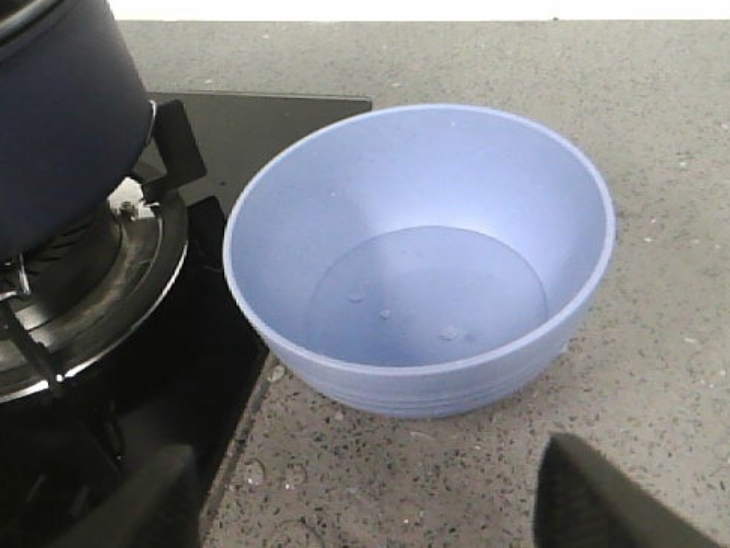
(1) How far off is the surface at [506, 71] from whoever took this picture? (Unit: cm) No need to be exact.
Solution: 47
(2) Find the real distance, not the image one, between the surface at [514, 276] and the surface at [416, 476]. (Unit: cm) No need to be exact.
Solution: 10
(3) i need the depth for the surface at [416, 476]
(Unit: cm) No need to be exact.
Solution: 29
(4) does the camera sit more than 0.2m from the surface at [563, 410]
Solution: Yes.
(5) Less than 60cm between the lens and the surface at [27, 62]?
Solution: Yes.
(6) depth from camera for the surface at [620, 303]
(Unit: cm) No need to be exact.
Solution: 33
